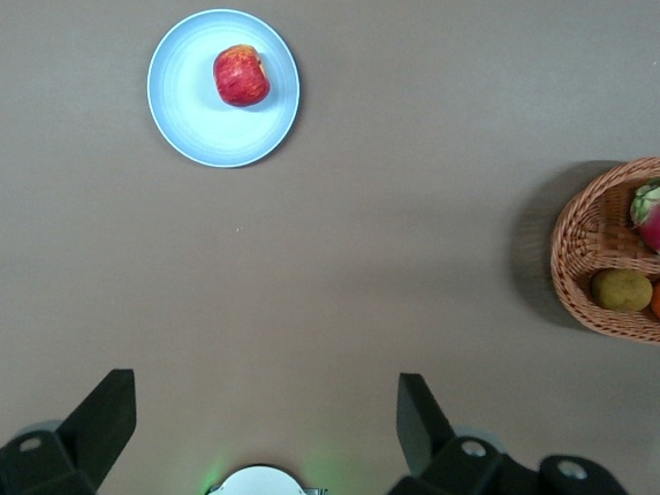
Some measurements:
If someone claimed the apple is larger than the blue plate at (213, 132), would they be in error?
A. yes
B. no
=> A. yes
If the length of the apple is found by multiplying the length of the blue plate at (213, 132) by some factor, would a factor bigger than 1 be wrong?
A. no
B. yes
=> B. yes
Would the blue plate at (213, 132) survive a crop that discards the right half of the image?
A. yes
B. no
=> A. yes
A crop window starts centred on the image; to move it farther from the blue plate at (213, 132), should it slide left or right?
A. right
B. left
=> A. right
